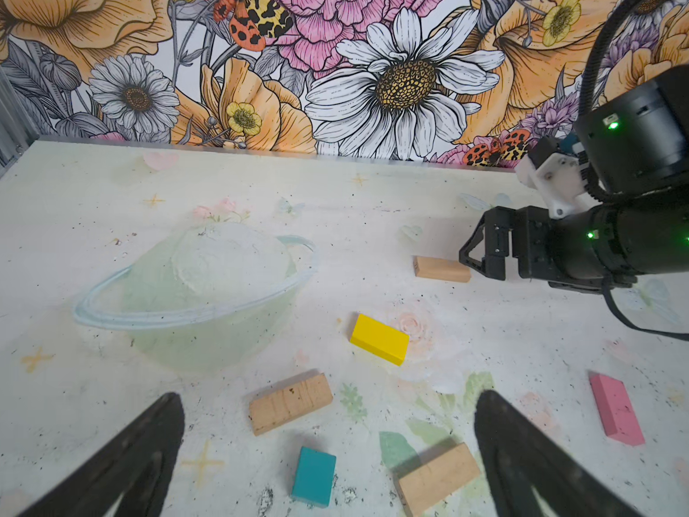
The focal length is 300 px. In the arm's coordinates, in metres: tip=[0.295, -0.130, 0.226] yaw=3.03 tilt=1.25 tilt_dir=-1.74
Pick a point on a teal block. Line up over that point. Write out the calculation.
Teal block: pixel (316, 465)
Where the gripper would land: (289, 496)
Offset right in the picture ≈ 0.019 m
Offset up in the picture ≈ 0.018 m
Picture right, in the arm's axes = (cos(yaw), sin(yaw)) = (cos(3.03), sin(3.03)) = (-0.994, 0.111)
Picture up, in the arm's axes = (-sin(yaw), cos(yaw)) = (-0.111, -0.994)
Move = offset right × picture right + offset up × picture up = 0.019 × (-0.994, 0.111) + 0.018 × (-0.111, -0.994) = (-0.021, -0.016) m
Goal = tip + move = (0.295, -0.130) + (-0.021, -0.016) = (0.274, -0.146) m
Distance to move = √((-0.021)² + (-0.016)²) = 0.026 m
Already lined up (within 0.02 m)? 0.026 ≥ 0.02, so no
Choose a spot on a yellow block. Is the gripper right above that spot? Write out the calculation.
Yellow block: pixel (375, 337)
Where the gripper would land: (289, 496)
Offset right in the picture ≈ 0.084 m
Offset up in the picture ≈ 0.131 m
Picture right, in the arm's axes = (cos(yaw), sin(yaw)) = (cos(3.03), sin(3.03)) = (-0.994, 0.111)
Picture up, in the arm's axes = (-sin(yaw), cos(yaw)) = (-0.111, -0.994)
Move = offset right × picture right + offset up × picture up = 0.084 × (-0.994, 0.111) + 0.131 × (-0.111, -0.994) = (-0.098, -0.121) m
Goal = tip + move = (0.295, -0.130) + (-0.098, -0.121) = (0.197, -0.251) m
Distance to move = √((-0.098)² + (-0.121)²) = 0.156 m
Lined up (within 0.02 m)? 0.156 ≥ 0.02, so no
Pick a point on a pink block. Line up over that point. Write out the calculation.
Pink block: pixel (620, 421)
Where the gripper would land: (289, 496)
Offset right in the picture ≈ 0.341 m
Offset up in the picture ≈ 0.060 m
Picture right, in the arm's axes = (cos(yaw), sin(yaw)) = (cos(3.03), sin(3.03)) = (-0.994, 0.111)
Picture up, in the arm's axes = (-sin(yaw), cos(yaw)) = (-0.111, -0.994)
Move = offset right × picture right + offset up × picture up = 0.341 × (-0.994, 0.111) + 0.060 × (-0.111, -0.994) = (-0.346, -0.022) m
Goal = tip + move = (0.295, -0.130) + (-0.346, -0.022) = (-0.051, -0.152) m
Distance to move = √((-0.346)² + (-0.022)²) = 0.347 m
Already lined up (within 0.02 m)? 0.347 ≥ 0.02, so no
